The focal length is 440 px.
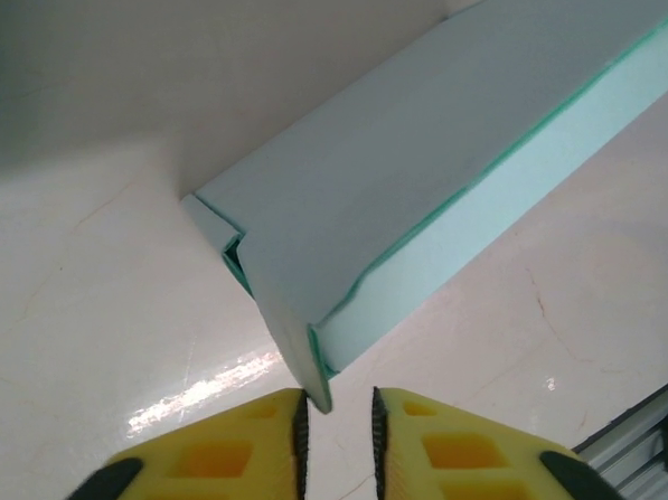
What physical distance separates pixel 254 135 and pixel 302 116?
0.91 inches

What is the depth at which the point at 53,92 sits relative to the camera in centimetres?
15.5

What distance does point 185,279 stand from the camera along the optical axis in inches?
7.28

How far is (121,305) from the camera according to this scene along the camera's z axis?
0.582 ft

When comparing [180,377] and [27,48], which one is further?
[180,377]

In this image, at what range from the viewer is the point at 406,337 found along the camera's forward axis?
235 mm

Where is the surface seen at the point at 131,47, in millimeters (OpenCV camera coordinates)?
(-75, -75, 161)

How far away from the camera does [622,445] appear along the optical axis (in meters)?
0.332

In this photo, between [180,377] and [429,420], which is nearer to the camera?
[429,420]

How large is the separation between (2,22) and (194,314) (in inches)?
4.88

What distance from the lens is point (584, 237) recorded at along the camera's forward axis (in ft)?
0.894

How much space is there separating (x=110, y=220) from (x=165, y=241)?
0.071 feet

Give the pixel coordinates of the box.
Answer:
(423, 168)

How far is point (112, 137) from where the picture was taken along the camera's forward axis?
0.165 m

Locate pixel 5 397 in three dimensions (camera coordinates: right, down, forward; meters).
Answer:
(-0.126, 0.057, 0.168)

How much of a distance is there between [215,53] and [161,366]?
0.132m

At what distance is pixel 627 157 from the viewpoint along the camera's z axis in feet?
0.896

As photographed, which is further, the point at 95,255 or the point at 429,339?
the point at 429,339
